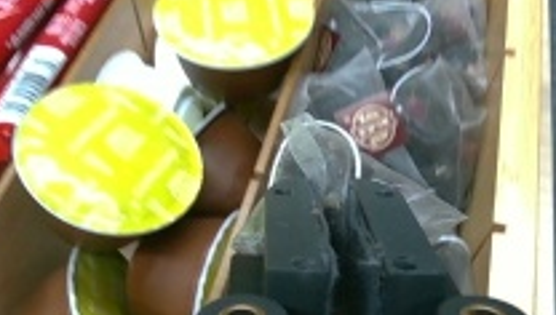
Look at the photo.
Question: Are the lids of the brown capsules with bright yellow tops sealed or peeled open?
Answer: The yellow lids that are visible appear to be sealed.

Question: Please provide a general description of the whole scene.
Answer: The photo looks down into a wooden container divided into compartments. Red packets and brown capsules, some with bright yellow lids, are on the left, while translucent bags with strings are on the right. The dark jaws of a gripper reach in from the bottom edge.

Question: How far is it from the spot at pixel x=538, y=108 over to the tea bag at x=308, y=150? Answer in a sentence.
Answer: Going straight from the spot at pixel x=538, y=108 to the tea bag at x=308, y=150 covers 9.2 centimetres.

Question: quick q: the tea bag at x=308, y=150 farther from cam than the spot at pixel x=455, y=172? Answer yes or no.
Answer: no

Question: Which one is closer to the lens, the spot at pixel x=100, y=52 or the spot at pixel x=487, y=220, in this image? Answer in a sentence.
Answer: Of the spot at pixel x=100, y=52 and the spot at pixel x=487, y=220, the lower depth value goes to the spot at pixel x=487, y=220.

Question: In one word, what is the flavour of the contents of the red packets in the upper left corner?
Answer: Unknown.

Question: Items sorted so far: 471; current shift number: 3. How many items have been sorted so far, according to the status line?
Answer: 471 items.

